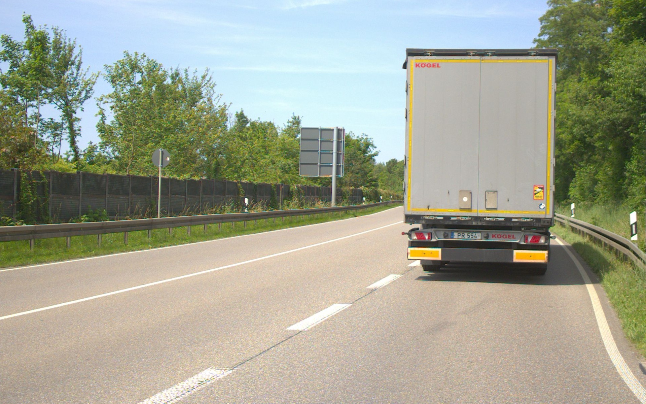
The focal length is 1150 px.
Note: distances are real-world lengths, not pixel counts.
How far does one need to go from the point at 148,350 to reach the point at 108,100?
36303 mm

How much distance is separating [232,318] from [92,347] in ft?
9.82

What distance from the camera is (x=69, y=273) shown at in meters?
21.4

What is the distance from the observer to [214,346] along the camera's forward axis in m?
11.5

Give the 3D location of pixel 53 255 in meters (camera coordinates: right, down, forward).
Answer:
(-5.82, 1.25, 25.11)

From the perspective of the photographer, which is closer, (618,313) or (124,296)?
(618,313)

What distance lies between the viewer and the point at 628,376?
10096 millimetres

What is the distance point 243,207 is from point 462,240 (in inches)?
1175

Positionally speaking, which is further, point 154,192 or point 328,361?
point 154,192

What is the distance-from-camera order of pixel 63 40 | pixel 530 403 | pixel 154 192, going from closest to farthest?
pixel 530 403, pixel 154 192, pixel 63 40

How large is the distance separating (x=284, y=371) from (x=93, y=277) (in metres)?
11.4

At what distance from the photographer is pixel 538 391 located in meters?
9.17

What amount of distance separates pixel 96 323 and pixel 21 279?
6937mm

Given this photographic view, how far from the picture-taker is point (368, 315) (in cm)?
1443

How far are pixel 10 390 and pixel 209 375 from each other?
1648 millimetres

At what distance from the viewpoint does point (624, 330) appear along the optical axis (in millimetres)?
13573

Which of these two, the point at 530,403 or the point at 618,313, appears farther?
the point at 618,313

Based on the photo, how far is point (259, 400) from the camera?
8423mm

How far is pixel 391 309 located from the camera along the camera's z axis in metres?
15.2

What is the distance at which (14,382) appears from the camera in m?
9.15

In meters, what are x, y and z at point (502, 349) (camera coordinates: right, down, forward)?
(1.83, 1.51, 11.61)

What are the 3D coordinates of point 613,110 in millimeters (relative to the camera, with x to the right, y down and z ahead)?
(13612, -4010, 53527)

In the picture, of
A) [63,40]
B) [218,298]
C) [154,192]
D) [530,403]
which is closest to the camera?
[530,403]
